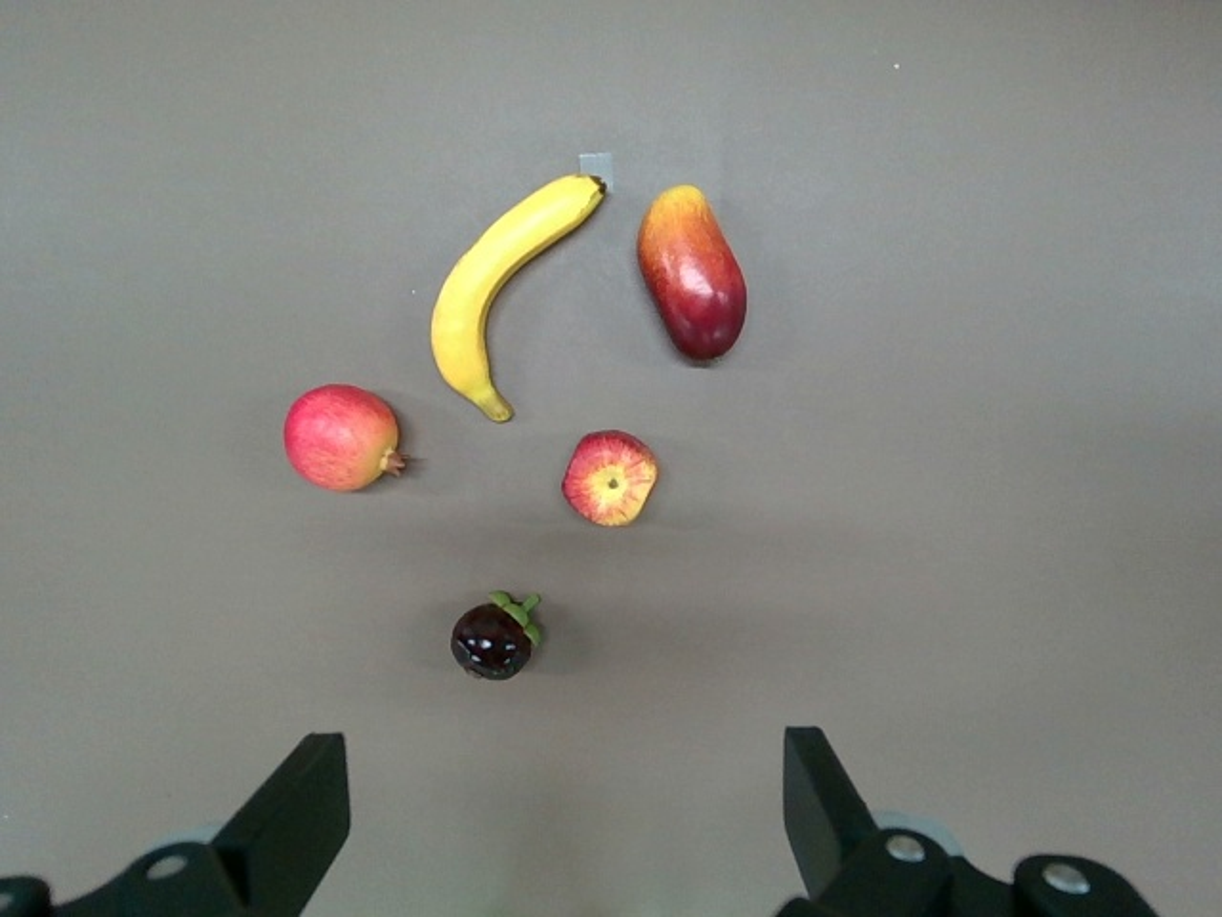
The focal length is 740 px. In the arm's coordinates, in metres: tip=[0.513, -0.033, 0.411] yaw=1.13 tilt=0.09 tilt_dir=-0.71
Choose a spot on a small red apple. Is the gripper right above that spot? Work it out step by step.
Small red apple: at (613, 467)
Going straight down, the gripper lands at: (614, 467)
Error right in the image ≈ 0.000 m
Error up in the image ≈ 0.000 m
Image right, in the arm's axes = (cos(yaw), sin(yaw)) = (cos(1.13), sin(1.13)) = (0.427, 0.904)
Image up, in the arm's axes = (-sin(yaw), cos(yaw)) = (-0.904, 0.427)
Move = error right * image right + error up * image up = 0.000 * (0.427, 0.904) + 0.000 * (-0.904, 0.427) = (0.000, 0.000) m
New position = tip + move = (0.513, -0.033) + (0.000, 0.000) = (0.513, -0.033) m
Distance to move = sqrt(0.000^2 + 0.000^2) = 0.000 m
Lined up (within 0.02 m)? 0.000 < 0.02, so yes
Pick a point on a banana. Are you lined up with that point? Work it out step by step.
Banana: at (558, 209)
Going straight down, the gripper lands at: (614, 467)
Error right in the image ≈ -0.034 m
Error up in the image ≈ 0.178 m
Image right, in the arm's axes = (cos(yaw), sin(yaw)) = (cos(1.13), sin(1.13)) = (0.427, 0.904)
Image up, in the arm's axes = (-sin(yaw), cos(yaw)) = (-0.904, 0.427)
Move = error right * image right + error up * image up = -0.034 * (0.427, 0.904) + 0.178 * (-0.904, 0.427) = (-0.175, 0.045) m
New position = tip + move = (0.513, -0.033) + (-0.175, 0.045) = (0.338, 0.012) m
Distance to move = sqrt((-0.175)^2 + 0.045^2) = 0.181 m
Lined up (within 0.02 m)? 0.181 >= 0.02, so no
